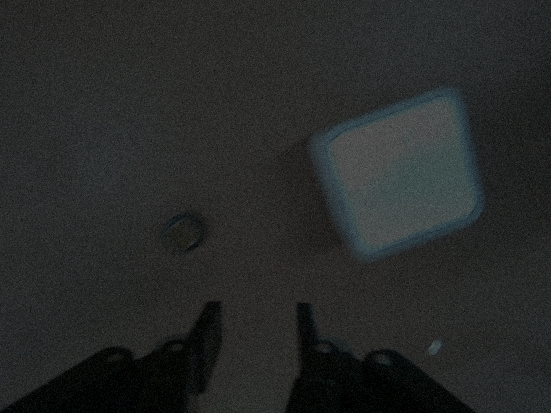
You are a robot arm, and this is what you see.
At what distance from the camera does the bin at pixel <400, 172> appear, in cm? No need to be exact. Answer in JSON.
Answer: {"estimate_cm": 34}
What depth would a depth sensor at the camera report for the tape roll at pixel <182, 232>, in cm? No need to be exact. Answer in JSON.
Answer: {"estimate_cm": 47}
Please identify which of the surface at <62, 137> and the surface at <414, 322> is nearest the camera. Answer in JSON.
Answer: {"estimate": "surface at <62, 137>"}
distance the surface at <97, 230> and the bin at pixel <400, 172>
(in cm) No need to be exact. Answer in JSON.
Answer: {"estimate_cm": 40}
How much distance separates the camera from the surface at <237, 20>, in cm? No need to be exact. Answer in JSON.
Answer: {"estimate_cm": 41}
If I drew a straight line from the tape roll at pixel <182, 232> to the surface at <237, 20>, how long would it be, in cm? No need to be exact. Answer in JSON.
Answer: {"estimate_cm": 28}
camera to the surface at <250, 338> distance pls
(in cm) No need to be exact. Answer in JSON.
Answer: {"estimate_cm": 52}
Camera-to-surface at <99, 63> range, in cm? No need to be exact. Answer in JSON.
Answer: {"estimate_cm": 41}
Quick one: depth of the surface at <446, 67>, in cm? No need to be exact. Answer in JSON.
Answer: {"estimate_cm": 43}
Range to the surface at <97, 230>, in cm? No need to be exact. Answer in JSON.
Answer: {"estimate_cm": 46}
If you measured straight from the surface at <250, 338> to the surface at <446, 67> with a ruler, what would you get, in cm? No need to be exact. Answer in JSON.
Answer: {"estimate_cm": 47}
